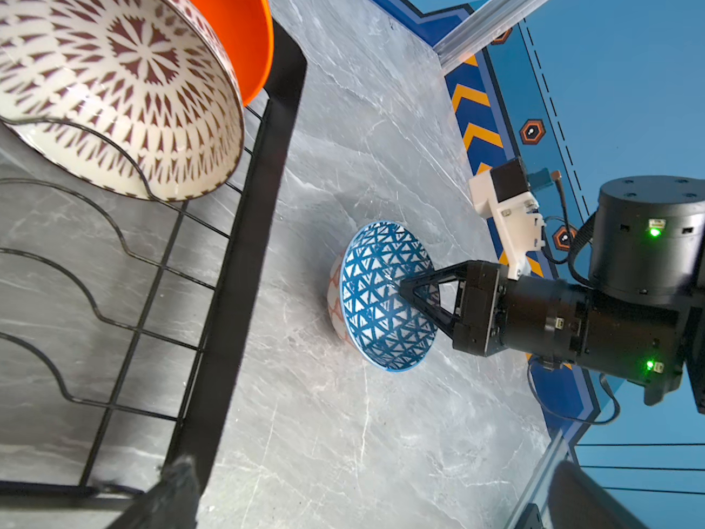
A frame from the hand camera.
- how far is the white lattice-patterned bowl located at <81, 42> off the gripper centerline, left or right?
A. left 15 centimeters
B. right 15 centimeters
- A.
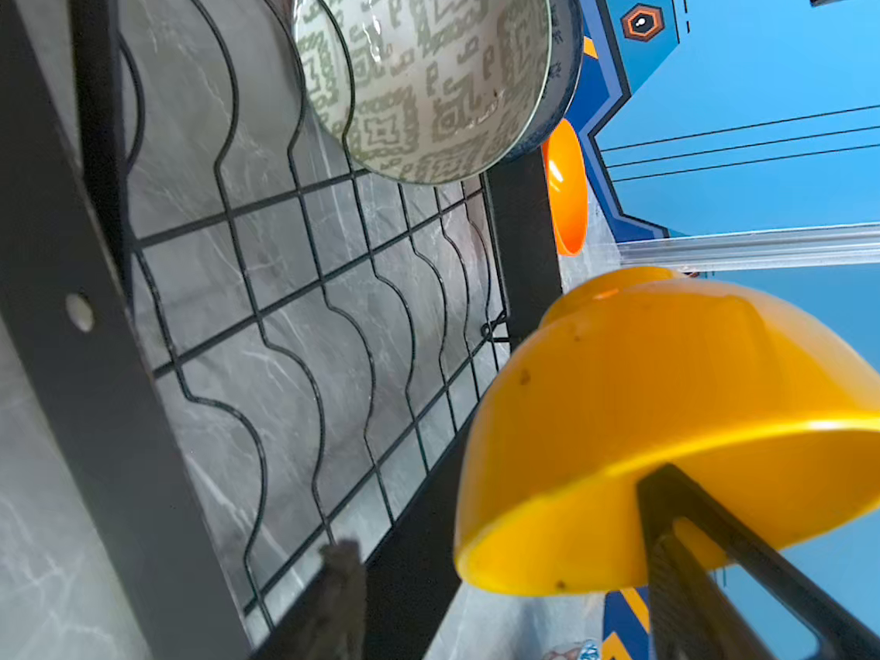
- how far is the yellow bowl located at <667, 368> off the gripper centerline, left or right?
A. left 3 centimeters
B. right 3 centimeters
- B.
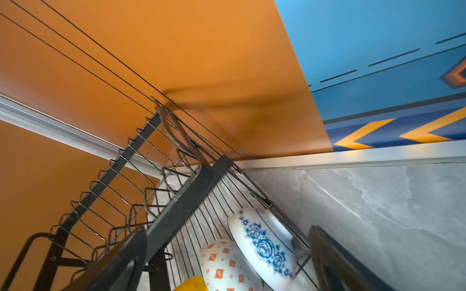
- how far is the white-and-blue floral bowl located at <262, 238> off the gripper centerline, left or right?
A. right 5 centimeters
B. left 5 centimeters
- A.
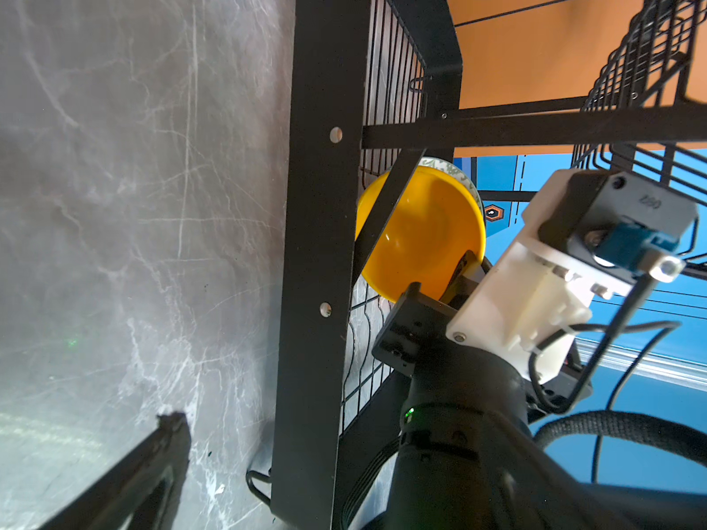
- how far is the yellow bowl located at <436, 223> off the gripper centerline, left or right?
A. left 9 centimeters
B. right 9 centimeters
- B.
